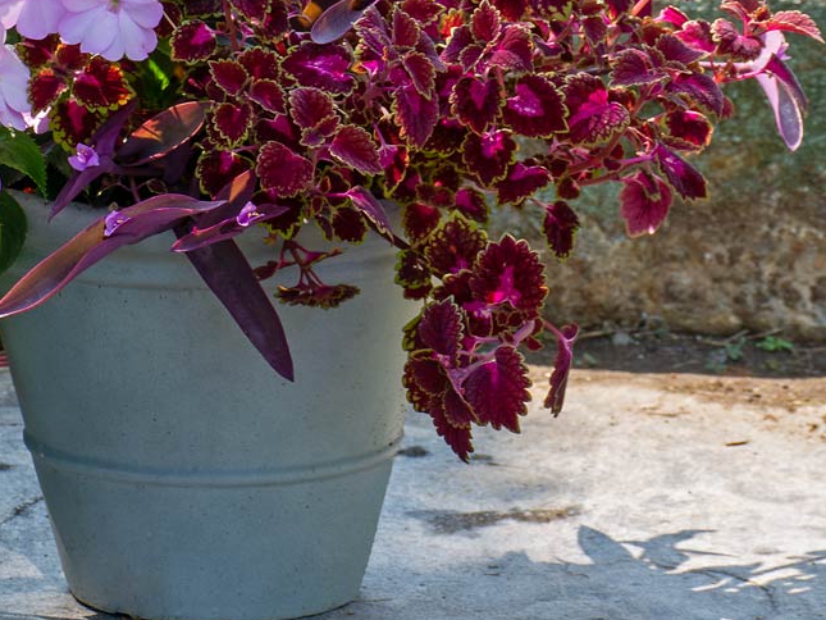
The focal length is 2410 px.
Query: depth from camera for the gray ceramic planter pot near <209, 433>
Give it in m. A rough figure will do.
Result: 1.6 m
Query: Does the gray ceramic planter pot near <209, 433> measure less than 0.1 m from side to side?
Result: nope
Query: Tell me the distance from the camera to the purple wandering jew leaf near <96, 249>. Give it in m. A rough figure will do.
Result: 1.5 m
